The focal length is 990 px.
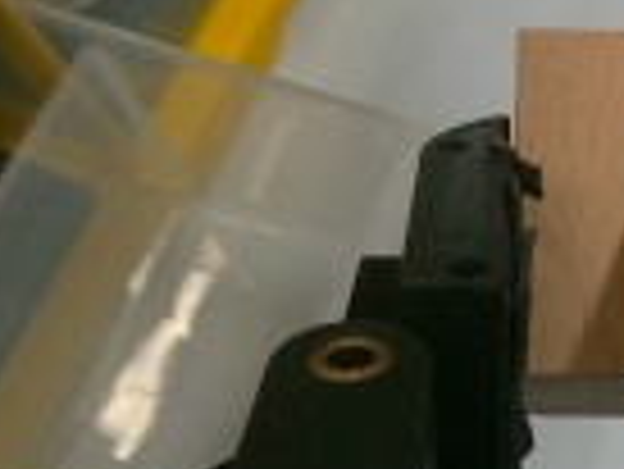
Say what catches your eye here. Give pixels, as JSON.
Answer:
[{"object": "clear drawer", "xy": [143, 289]}, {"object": "small wooden block", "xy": [589, 216]}]

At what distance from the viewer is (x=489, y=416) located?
7.4 cm

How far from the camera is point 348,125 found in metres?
0.19

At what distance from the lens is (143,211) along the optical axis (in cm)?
28.0

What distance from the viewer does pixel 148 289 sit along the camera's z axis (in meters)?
0.29

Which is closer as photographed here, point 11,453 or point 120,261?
point 11,453

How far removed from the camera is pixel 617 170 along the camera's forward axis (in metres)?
0.09

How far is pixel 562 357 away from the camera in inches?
3.31

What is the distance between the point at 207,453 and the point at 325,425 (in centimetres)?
21.5

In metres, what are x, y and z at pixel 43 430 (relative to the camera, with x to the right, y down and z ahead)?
(-0.066, 0.049, 0.269)

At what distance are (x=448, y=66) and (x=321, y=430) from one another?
252 millimetres

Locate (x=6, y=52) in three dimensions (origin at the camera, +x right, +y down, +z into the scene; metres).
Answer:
(-0.062, -0.039, 0.219)

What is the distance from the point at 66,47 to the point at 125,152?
0.03m

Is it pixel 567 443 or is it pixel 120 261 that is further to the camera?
pixel 120 261

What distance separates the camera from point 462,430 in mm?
74

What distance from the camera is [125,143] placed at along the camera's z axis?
0.24 metres

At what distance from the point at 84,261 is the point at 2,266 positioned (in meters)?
0.04
